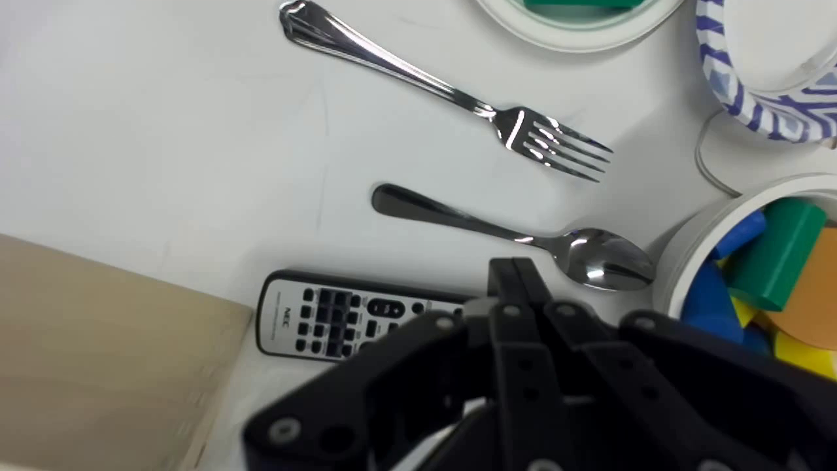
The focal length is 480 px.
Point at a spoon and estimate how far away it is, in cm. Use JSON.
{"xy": [451, 216], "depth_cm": 27.8}
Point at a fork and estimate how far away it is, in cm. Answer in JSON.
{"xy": [418, 77], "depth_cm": 25.5}
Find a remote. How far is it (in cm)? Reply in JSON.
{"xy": [307, 321], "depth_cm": 26.1}
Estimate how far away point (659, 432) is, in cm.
7.7
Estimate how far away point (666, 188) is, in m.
0.29
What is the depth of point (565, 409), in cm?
8.7
